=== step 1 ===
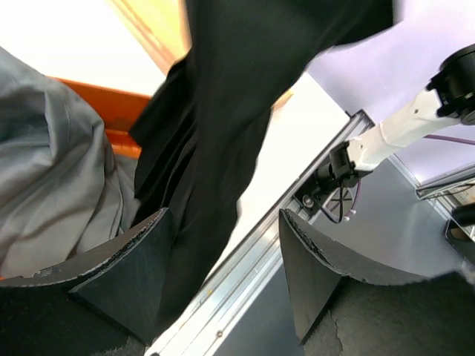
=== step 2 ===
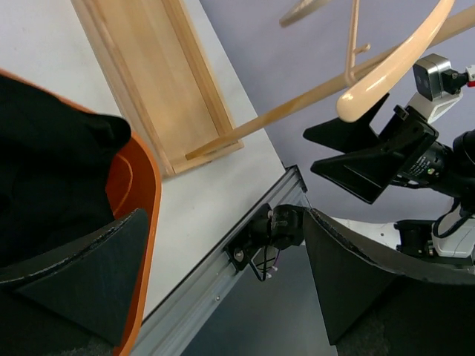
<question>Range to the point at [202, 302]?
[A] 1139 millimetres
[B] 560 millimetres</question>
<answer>B</answer>
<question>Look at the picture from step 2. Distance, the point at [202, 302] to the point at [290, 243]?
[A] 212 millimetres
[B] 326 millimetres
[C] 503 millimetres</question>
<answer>A</answer>
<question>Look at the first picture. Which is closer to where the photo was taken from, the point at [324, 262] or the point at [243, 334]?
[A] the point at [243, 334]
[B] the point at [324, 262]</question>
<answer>B</answer>
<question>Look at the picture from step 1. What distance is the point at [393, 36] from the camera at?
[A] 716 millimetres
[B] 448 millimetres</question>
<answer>A</answer>
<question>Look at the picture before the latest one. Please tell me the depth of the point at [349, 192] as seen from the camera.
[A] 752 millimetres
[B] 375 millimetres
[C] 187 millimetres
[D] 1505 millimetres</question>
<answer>A</answer>
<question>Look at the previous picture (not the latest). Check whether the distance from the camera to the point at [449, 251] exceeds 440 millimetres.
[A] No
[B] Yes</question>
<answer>B</answer>
